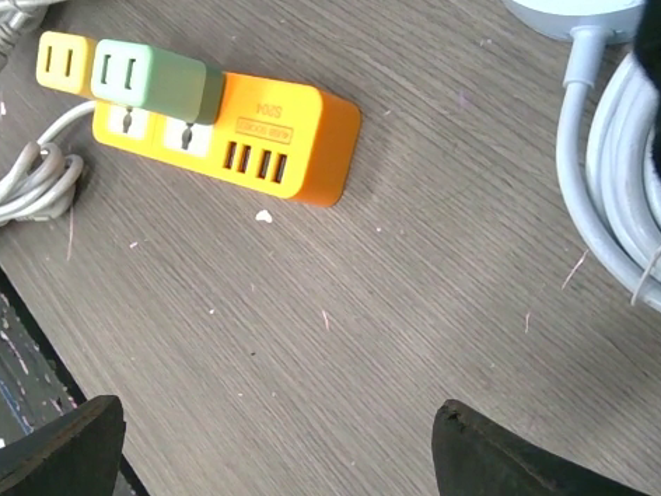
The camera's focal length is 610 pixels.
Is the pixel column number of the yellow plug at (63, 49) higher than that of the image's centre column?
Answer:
no
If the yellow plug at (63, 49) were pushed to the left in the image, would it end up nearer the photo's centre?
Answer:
no
